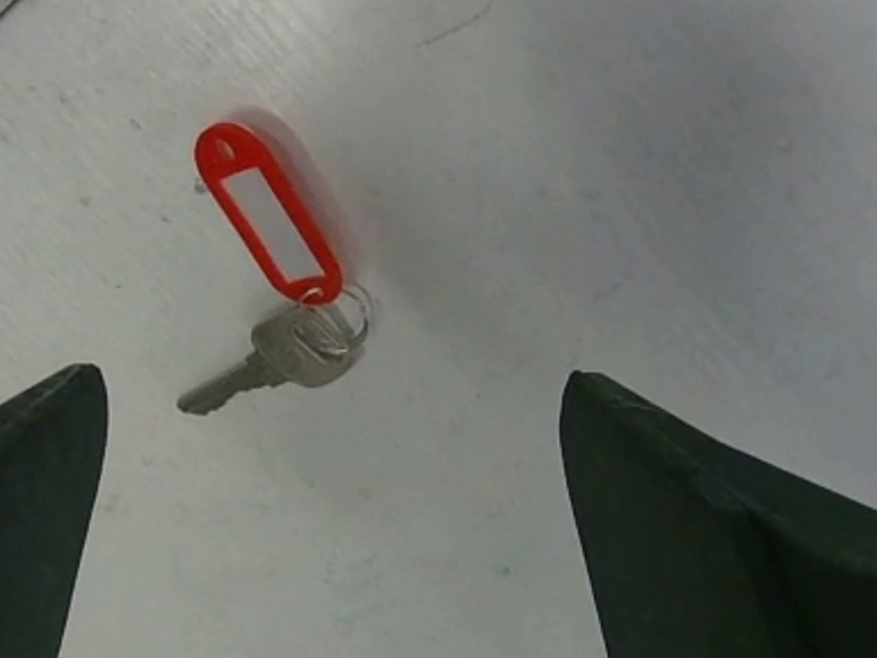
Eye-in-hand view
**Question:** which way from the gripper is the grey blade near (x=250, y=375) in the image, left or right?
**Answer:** left

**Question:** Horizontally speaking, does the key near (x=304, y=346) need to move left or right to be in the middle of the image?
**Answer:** right

